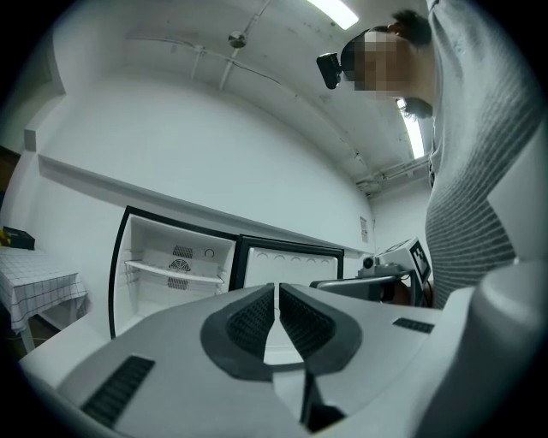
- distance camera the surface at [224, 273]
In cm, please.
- 44.6 centimetres
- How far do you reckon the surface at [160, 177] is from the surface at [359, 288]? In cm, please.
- 116.8 centimetres
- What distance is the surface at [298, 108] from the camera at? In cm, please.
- 142.9 centimetres
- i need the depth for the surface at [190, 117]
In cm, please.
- 89.9 centimetres
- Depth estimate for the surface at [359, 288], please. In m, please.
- 0.118 metres
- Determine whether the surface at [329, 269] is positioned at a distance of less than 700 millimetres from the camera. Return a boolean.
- true
